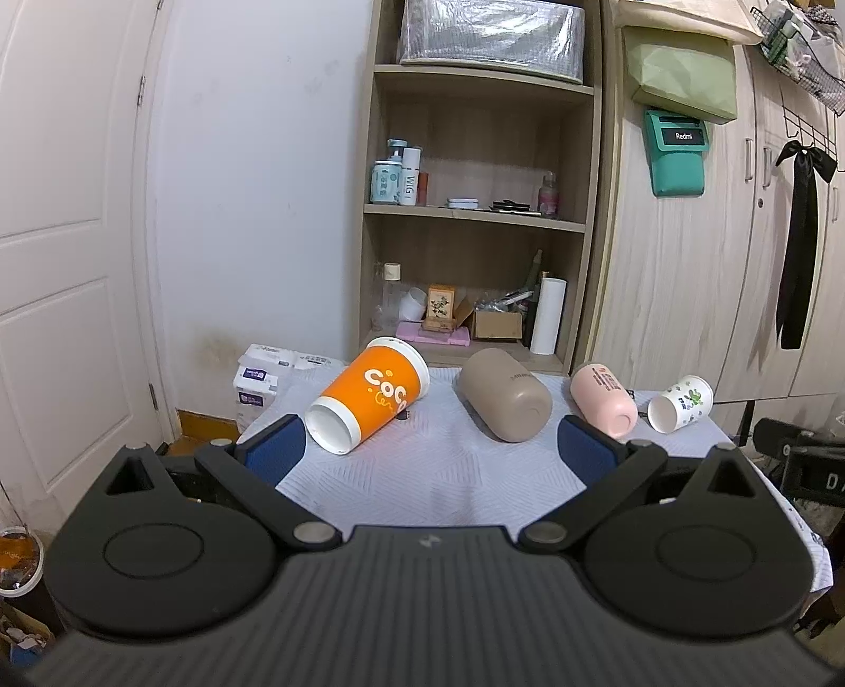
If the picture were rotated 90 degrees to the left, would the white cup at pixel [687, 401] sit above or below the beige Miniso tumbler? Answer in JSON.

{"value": "above"}

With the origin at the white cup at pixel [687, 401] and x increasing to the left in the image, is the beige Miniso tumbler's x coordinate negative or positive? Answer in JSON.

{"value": "positive"}

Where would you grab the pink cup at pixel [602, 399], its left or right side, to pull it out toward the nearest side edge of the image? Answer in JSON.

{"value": "right"}

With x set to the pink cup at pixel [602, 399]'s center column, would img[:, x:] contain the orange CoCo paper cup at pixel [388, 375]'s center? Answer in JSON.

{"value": "no"}

